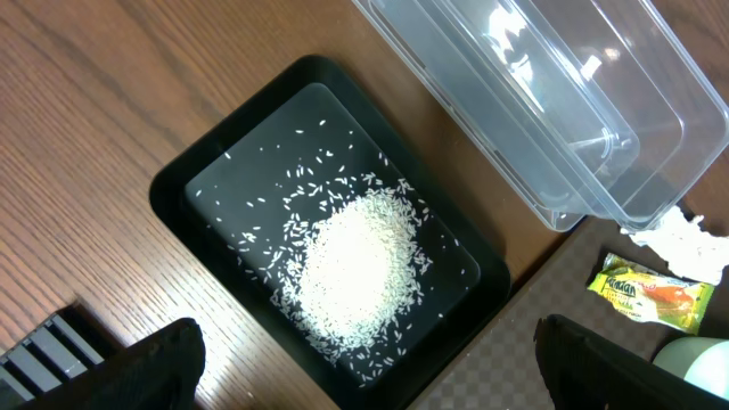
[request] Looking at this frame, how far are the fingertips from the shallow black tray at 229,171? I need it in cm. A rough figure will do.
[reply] 27 centimeters
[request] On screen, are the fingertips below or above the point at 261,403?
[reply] Above
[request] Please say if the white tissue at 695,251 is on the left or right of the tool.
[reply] Right
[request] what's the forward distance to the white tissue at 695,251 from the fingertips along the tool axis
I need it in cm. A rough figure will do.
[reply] 25 centimeters
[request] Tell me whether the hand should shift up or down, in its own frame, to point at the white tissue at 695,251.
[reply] Down
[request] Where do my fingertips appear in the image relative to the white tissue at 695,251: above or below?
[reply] Below
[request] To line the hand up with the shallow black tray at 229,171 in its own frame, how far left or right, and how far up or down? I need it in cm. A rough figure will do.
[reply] 12 centimeters left / 4 centimeters down
